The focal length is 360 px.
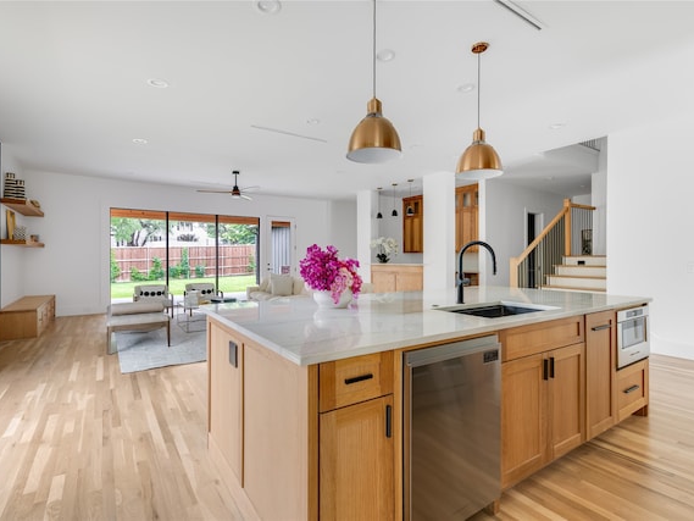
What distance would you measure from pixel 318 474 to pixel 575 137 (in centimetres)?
516

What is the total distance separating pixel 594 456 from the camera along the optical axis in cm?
219

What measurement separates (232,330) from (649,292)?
16.3 ft

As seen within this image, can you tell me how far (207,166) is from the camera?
610cm

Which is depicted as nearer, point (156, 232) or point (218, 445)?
point (218, 445)

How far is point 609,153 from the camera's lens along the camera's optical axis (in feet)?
15.6

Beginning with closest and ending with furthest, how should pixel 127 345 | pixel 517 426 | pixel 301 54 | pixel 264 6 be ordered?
1. pixel 517 426
2. pixel 264 6
3. pixel 301 54
4. pixel 127 345

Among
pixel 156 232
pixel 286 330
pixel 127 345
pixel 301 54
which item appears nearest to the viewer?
pixel 286 330

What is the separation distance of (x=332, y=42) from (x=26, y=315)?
543 cm

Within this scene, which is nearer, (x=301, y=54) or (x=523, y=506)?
(x=523, y=506)

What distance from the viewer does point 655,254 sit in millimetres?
4389

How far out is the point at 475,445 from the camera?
156 cm

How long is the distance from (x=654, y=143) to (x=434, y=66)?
3287mm

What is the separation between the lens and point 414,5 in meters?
2.18

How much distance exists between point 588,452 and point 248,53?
139 inches

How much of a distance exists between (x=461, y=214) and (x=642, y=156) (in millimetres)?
3766

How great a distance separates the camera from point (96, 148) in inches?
198

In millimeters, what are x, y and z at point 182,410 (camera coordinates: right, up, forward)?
(-1272, -1157, 2750)

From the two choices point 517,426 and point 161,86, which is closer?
point 517,426

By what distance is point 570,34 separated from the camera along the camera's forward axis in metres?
2.52

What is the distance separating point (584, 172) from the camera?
6.95 meters

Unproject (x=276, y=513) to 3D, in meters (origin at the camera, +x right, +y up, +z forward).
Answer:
(-0.27, -0.95, 1.36)

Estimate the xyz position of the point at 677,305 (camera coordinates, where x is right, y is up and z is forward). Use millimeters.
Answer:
(3759, -515, 4236)
